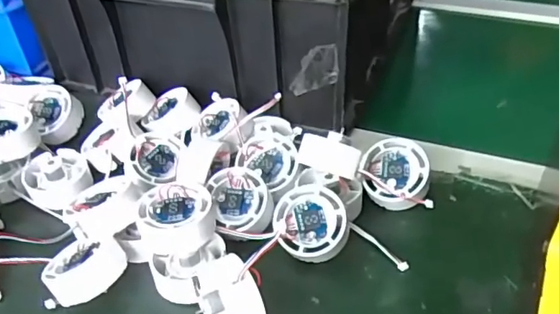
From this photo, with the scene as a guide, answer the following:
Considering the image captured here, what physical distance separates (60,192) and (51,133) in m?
0.089

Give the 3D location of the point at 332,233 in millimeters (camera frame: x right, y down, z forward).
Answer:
(39, 56, 391)

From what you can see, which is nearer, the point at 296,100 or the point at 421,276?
the point at 421,276

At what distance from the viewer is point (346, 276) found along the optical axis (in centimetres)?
39.3

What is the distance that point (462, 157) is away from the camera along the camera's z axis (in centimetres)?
48.6

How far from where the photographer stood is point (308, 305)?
0.376m

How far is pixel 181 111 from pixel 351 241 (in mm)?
206

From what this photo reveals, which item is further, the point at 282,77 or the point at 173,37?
the point at 173,37

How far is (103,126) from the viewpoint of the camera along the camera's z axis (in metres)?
0.510

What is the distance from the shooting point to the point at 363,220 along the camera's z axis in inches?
16.94

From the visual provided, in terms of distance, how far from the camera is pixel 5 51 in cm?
58.6

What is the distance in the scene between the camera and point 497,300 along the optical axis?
36.4 cm

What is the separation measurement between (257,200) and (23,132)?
22.3cm

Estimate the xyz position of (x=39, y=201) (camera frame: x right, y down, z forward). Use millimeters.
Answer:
(-207, 39, 464)

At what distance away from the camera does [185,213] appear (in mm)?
383

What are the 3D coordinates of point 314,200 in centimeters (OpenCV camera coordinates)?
(2.7, 3.3, 40.3)

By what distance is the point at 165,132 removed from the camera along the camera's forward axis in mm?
486

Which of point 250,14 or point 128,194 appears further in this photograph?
point 250,14

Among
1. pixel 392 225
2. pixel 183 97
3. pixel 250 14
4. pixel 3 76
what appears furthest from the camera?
pixel 3 76

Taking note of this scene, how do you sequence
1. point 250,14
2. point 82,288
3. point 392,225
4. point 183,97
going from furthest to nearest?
point 183,97 → point 250,14 → point 392,225 → point 82,288

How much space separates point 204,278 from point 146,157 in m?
0.135

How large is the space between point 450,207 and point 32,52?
1.506ft

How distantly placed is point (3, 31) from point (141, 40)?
0.493 ft
